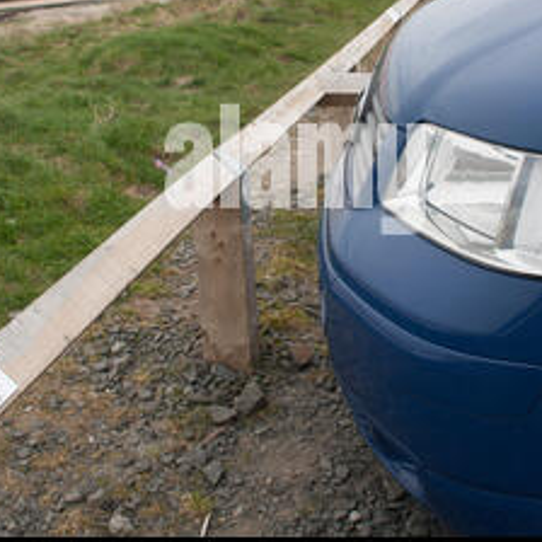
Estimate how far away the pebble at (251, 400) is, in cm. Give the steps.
Edges: (235, 412), (262, 386)
True size ≈ 12.1 cm
Apparent size = √((262 − 235)² + (412 − 386)²) = 37 px
Focal length ≈ 800 px
Depth = focal length × true size ÷ apparent size = 800 × 12.1 ÷ 37 = 261.6 cm
